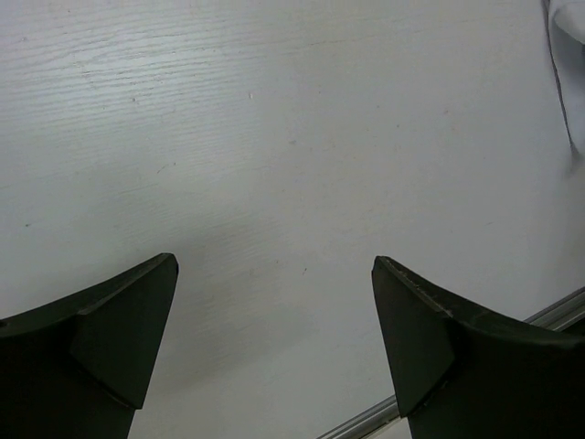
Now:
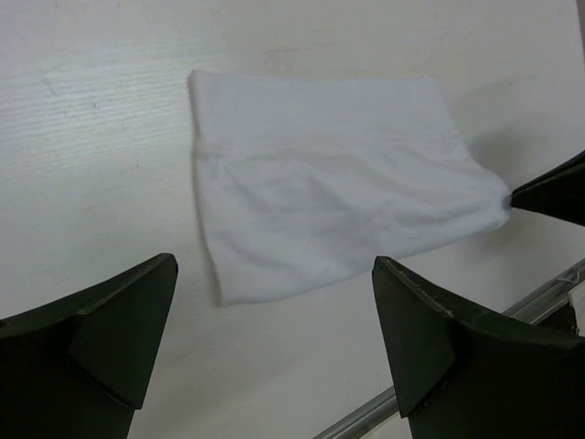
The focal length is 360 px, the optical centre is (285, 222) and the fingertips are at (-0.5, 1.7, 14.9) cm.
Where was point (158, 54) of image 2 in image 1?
[199, 45]
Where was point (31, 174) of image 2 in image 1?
[70, 170]
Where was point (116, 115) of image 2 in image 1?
[155, 110]
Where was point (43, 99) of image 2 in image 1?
[83, 92]
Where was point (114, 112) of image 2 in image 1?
[153, 106]
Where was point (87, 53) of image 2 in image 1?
[127, 44]
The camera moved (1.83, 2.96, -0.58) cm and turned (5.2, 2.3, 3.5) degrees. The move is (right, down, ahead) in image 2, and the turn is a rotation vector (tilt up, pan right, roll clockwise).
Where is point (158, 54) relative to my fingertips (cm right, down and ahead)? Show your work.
In image 1: (199, 45)
Lens distortion: small
Corrected for the turn = (199, 45) rotated by (-5.2, -2.3, -3.5) degrees = (178, 88)
Parallax in y = 88 - 54 = 34 px
Pixels from centre = 88 - 222 = -134 px
Depth = (focal length * move down - pixels from centre * move ahead) / parallax = (360 * 2.96 - (-134) * (-0.58)) / 34 = (1065.6 - 77.72) / 34 = 987.88 / 34 = 29.1 cm
Right of the camera ≈ -10.4 cm
Down from the camera ≈ -13.8 cm
Offset = (right, down, depth) - fingertips = (-10.4, -13.8, 29.1) - (-0.5, 1.7, 14.9) = (-9.9, -15.5, 14.2) cm
Would closing now pinch that exact spot? no
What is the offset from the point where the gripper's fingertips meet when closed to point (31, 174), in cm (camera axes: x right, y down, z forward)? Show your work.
In image 1: (70, 170)
Lens distortion: small
Corrected for the turn = (70, 170) rotated by (-5.2, -2.3, -3.5) degrees = (50, 216)
Parallax in y = 216 - 174 = 42 px
Pixels from centre = 216 - 222 = -6 px
Depth = (focal length * move down - pixels from centre * move ahead) / parallax = (360 * 2.96 - (-6) * (-0.58)) / 42 = (1065.6 - 3.48) / 42 = 1062.12 / 42 = 25.3 cm
Right of the camera ≈ -18.2 cm
Down from the camera ≈ -3.5 cm
Offset = (right, down, depth) - fingertips = (-18.2, -3.5, 25.3) - (-0.5, 1.7, 14.9) = (-17.7, -5.2, 10.4) cm
Would closing now pinch that exact spot? no
